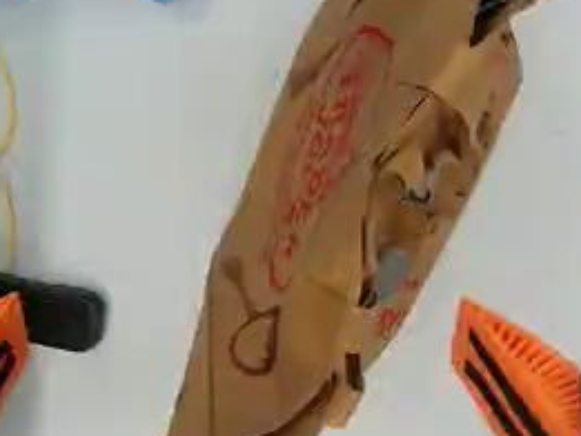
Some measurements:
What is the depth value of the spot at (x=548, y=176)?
50.8 cm or so.
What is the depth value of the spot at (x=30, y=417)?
65.0 cm or so.
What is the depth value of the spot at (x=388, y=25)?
28.9 cm or so.
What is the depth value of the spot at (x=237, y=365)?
30.2 cm or so.
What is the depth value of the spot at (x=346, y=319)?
22.9 cm or so.
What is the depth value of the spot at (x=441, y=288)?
53.7 cm or so.
